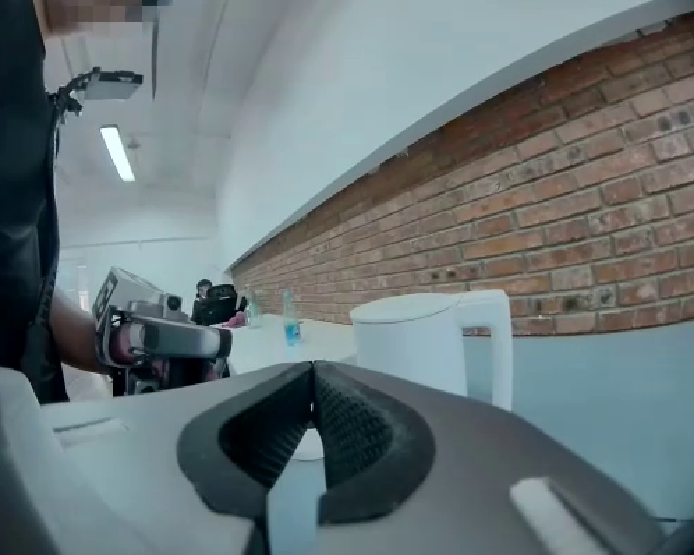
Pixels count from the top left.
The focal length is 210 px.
Straight-line distance, the surface at (284, 346) to the surface at (250, 395): 86.7 cm.
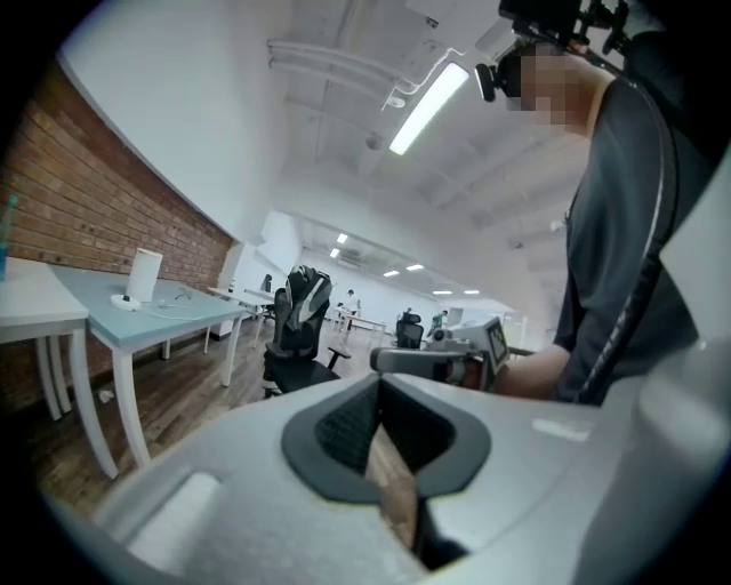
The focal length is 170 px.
Straight-line distance, the surface at (452, 267) to the surface at (342, 145): 297.7 cm.
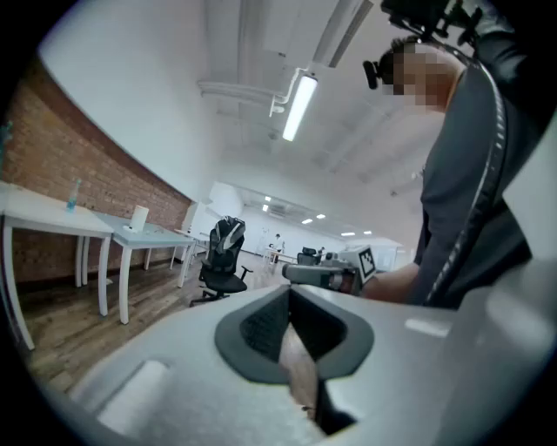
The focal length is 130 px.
Straight-line distance, the surface at (230, 256) to the surface at (357, 272): 180.4 cm.
